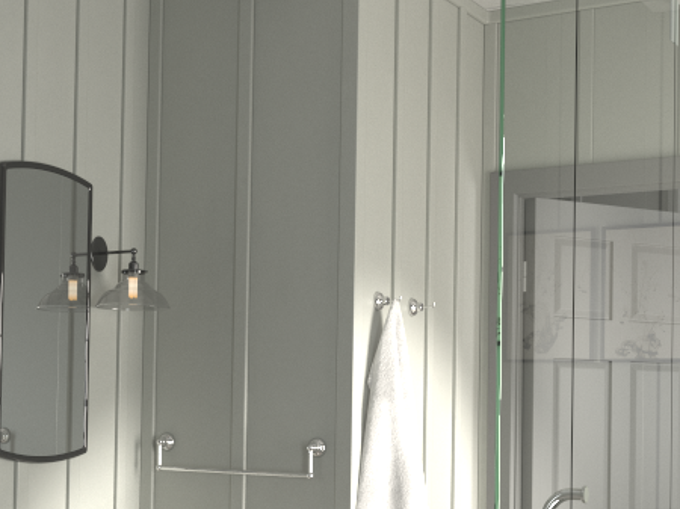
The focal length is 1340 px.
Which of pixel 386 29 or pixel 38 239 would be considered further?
pixel 386 29

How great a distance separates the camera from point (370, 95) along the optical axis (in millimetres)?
4175

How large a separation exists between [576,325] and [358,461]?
2280mm

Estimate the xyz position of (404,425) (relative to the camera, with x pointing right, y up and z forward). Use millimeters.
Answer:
(191, -510, 4025)

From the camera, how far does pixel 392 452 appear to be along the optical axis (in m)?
4.01

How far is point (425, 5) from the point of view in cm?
457

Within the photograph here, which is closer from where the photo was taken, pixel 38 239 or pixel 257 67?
pixel 38 239

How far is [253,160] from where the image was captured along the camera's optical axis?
422cm

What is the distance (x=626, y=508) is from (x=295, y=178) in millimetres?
2533

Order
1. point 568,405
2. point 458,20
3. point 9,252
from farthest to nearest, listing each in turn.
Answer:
point 458,20
point 9,252
point 568,405

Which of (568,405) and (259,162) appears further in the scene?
(259,162)

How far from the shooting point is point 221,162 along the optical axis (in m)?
4.27

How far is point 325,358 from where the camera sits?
403cm

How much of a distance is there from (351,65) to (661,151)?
2.40 meters

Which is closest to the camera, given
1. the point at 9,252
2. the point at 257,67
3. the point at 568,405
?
the point at 568,405

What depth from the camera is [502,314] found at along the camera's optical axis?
1824 mm

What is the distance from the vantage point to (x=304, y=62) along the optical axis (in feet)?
13.7

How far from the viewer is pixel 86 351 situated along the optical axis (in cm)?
402

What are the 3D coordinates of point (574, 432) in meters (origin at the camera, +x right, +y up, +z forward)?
(0.30, -0.23, 1.76)

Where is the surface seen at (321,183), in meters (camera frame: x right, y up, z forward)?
(-0.06, 0.21, 4.10)

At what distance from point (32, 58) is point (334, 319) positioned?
1.18 m

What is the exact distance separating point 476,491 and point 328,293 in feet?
3.90

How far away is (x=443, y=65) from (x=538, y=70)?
287 cm
